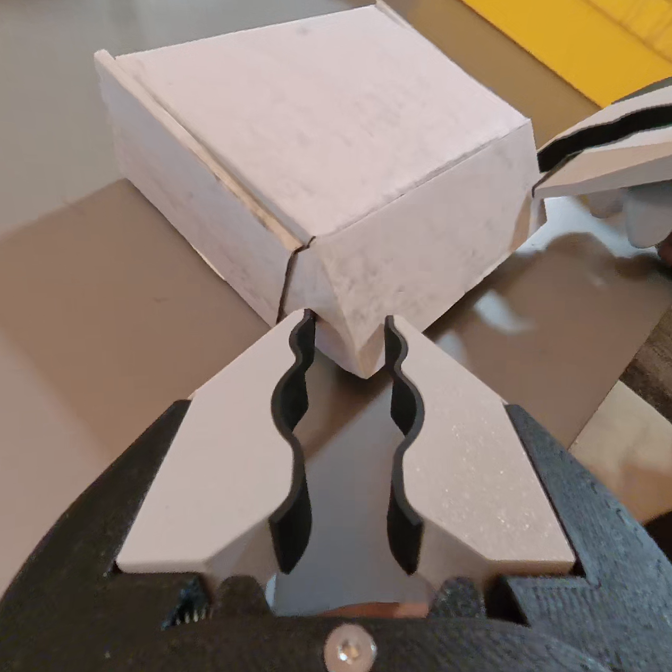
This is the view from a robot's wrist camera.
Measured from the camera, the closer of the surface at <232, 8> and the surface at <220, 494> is the surface at <220, 494>.
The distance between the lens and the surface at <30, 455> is 13.9 cm.
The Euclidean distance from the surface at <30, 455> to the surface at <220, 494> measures 10.2 cm.
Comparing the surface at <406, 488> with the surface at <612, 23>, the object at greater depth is the surface at <612, 23>.
